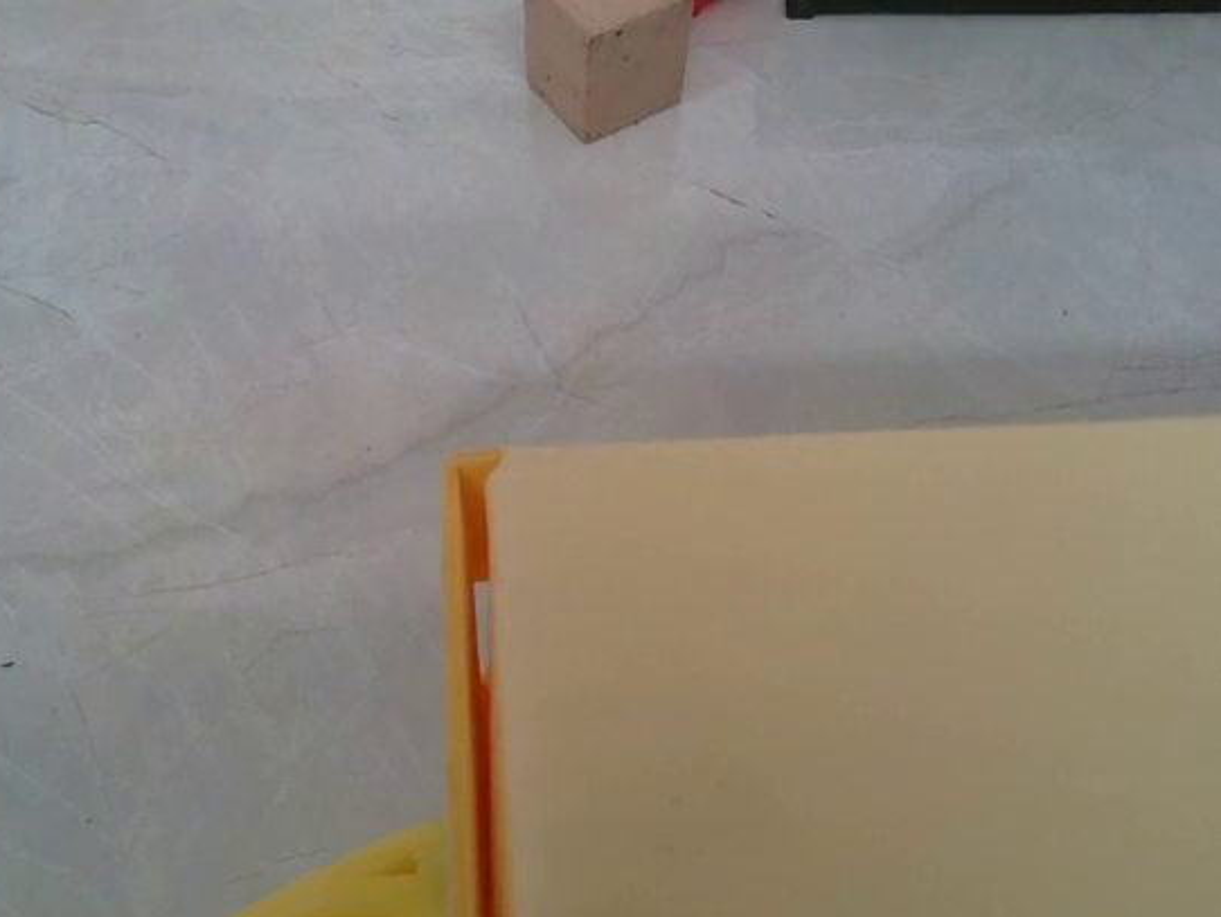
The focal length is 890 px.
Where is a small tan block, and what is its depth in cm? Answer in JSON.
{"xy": [604, 57], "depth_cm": 20.5}
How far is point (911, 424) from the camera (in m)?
0.18
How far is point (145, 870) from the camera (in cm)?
15.4
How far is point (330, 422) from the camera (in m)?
0.19
